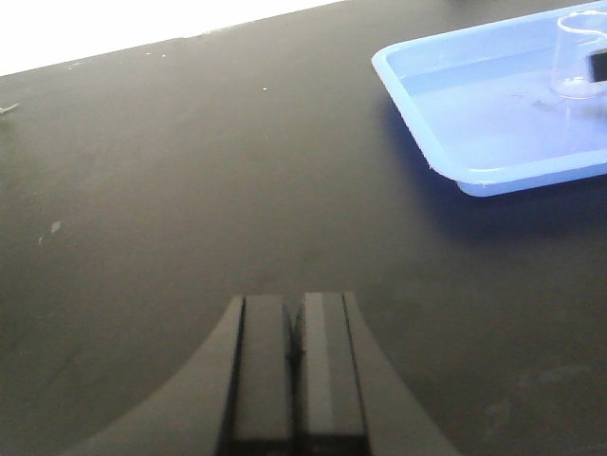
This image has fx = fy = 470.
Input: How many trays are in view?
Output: One
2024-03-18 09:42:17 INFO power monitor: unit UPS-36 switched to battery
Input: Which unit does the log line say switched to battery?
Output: The log line says unit UPS-36 switched to battery.
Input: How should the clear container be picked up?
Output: Grip it gently by its sides and keep it upright, since it may be fragile.
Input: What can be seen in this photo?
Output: A dark tabletop, a light blue tray, a clear cup-like container partly in view, a small black object at the right edge, and the gripper's fingers.
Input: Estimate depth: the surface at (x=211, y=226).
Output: 0.352 m
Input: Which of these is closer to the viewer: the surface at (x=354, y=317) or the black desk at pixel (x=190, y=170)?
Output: the surface at (x=354, y=317)
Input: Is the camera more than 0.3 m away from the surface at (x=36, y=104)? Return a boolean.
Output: true
